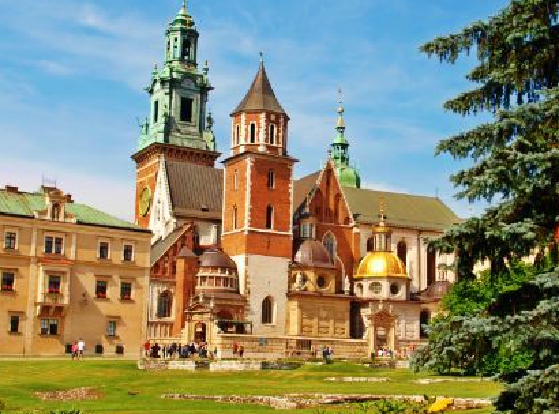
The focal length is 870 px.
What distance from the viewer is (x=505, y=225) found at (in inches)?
329

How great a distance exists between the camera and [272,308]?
63904mm

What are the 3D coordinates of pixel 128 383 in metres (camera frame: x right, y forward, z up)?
(-5.79, 33.59, -6.81)

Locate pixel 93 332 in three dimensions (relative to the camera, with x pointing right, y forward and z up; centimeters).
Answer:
(-1285, 6062, -876)

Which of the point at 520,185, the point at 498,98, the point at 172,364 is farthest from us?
the point at 172,364

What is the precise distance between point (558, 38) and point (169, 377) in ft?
97.4

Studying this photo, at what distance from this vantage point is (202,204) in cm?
7479

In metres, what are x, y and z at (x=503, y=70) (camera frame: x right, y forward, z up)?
(2.58, 9.88, 1.58)

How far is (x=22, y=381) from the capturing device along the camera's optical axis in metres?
33.2

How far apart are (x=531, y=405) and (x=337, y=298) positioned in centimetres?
5799

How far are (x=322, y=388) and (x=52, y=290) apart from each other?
109 ft

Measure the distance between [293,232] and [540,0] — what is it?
208 feet

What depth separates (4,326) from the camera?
57810 mm

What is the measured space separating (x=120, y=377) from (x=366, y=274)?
36.2 metres

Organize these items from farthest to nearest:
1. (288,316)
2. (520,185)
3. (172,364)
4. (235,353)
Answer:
(288,316)
(235,353)
(172,364)
(520,185)

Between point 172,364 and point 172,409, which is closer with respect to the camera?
point 172,409

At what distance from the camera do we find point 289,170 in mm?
67029

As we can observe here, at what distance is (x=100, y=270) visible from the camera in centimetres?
6109

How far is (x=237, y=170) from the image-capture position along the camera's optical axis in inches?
2629

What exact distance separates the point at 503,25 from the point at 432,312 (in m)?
63.4

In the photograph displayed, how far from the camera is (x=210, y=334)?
57.2m

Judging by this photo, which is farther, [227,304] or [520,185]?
[227,304]

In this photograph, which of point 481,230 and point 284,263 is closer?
point 481,230
